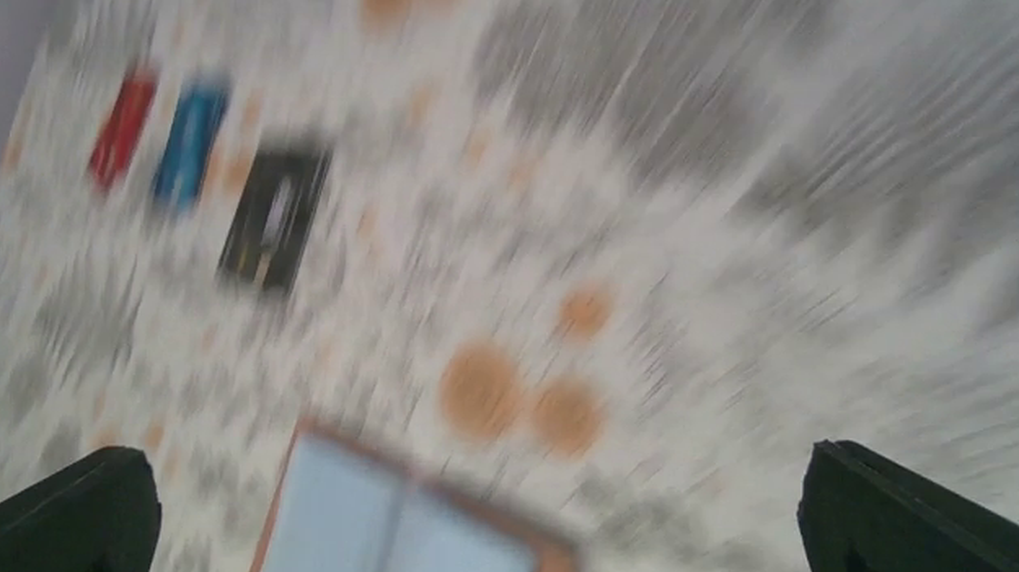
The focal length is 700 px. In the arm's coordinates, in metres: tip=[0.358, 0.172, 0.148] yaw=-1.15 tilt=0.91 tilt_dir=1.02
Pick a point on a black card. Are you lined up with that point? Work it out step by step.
Black card: pixel (268, 235)
Going straight down, the gripper lands at: (785, 450)
Gap right in the picture ≈ -0.256 m
Gap up in the picture ≈ 0.108 m
Picture right, in the arm's axes = (cos(yaw), sin(yaw)) = (cos(-1.15), sin(-1.15)) = (0.408, -0.913)
Picture up, in the arm's axes = (-sin(yaw), cos(yaw)) = (0.913, 0.408)
Move = gap right × picture right + gap up × picture up = -0.256 × (0.408, -0.913) + 0.108 × (0.913, 0.408) = (-0.006, 0.278) m
Target = tip + move = (0.358, 0.172) + (-0.006, 0.278) = (0.352, 0.450) m
Distance to move = √((-0.006)² + 0.278²) = 0.278 m
Lined up (within 0.02 m)? 0.278 ≥ 0.02, so no
